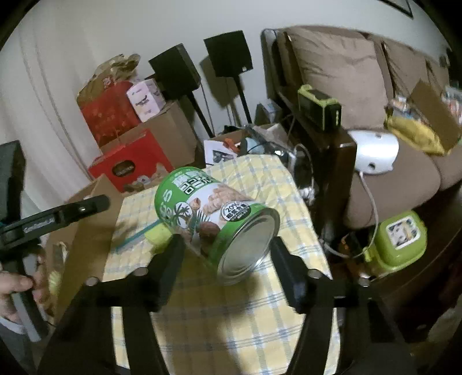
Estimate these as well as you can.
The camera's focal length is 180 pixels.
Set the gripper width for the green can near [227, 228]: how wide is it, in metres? I'd estimate 0.080 metres.
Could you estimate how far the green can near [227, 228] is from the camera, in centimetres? About 15.3 centimetres.
